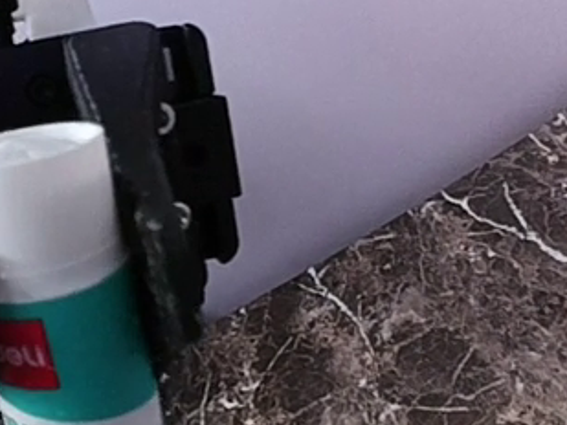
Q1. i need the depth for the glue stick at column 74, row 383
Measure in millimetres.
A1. 72 mm.

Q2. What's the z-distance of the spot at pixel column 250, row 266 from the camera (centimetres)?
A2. 69.1 cm.

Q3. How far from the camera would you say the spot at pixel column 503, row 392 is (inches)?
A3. 16.8 in.

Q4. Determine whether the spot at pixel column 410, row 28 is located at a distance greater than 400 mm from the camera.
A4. Yes.

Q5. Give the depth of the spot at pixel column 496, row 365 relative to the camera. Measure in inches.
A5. 17.7 in.

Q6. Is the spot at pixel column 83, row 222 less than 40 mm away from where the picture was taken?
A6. No.

